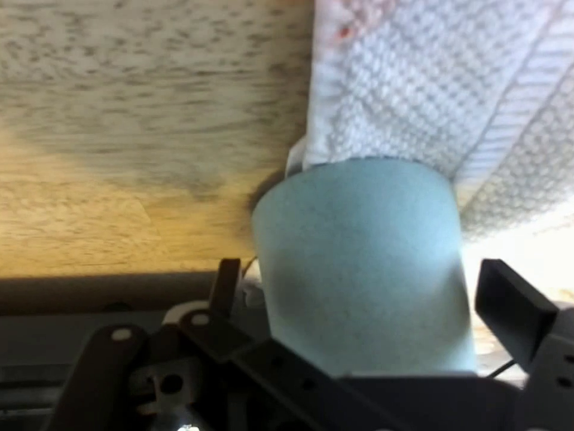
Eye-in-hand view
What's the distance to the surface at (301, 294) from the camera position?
That's 15.2 cm.
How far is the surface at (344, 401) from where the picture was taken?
Estimated at 7.7 cm.
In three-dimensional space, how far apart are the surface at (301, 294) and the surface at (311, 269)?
About 1.0 cm apart.
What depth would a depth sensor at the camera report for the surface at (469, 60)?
12.1 cm.
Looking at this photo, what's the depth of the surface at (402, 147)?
Maybe 15.1 cm.
